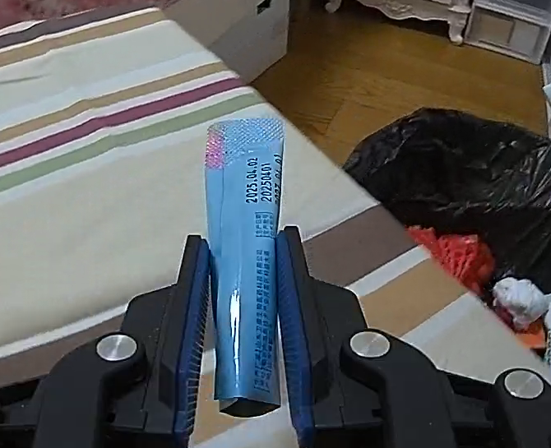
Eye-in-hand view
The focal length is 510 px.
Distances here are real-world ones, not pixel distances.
The spot at x=520, y=102 and the spot at x=250, y=20 are 91 cm apart.
The spot at x=437, y=233 and the spot at x=368, y=294 are 24 cm apart.
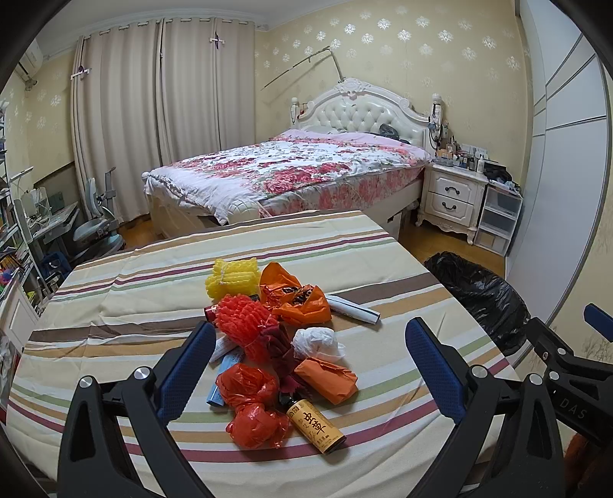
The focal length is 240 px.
The spot at x=289, y=61 and the spot at x=135, y=225 are 293 cm apart.
The spot at x=155, y=221 and the spot at x=305, y=225 are 205 cm apart.
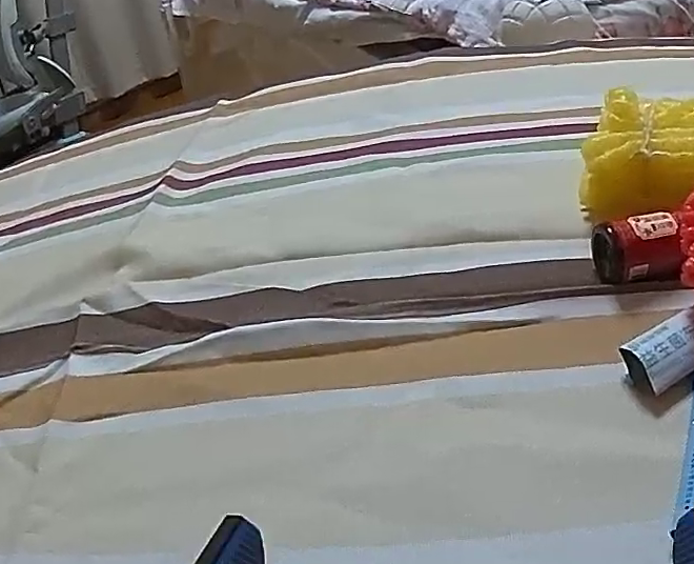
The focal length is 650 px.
The spot at x=464, y=5 and the spot at x=16, y=72 are 178 cm apart.
The spot at x=135, y=478 and the spot at x=692, y=463 are 17 cm apart.
